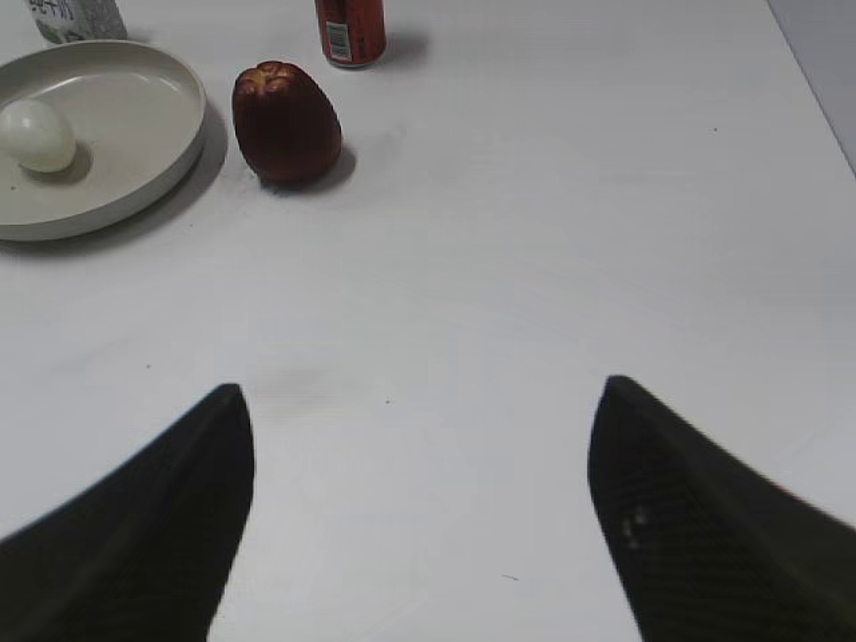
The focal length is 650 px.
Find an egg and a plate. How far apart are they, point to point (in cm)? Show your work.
Egg: pixel (36, 135), depth ≈ 44.1 cm
Plate: pixel (147, 147), depth ≈ 47.8 cm
Gap across the image ≈ 5.8 cm
Depth gap = 47.8 - 44.1 = 3.7 cm
Straight-line distance = √(gap across the image² + depth gap²) = √(5.8² + 3.7²) = 6.9 cm
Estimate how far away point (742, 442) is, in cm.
31.0
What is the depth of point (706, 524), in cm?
8.3
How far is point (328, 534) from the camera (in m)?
0.311
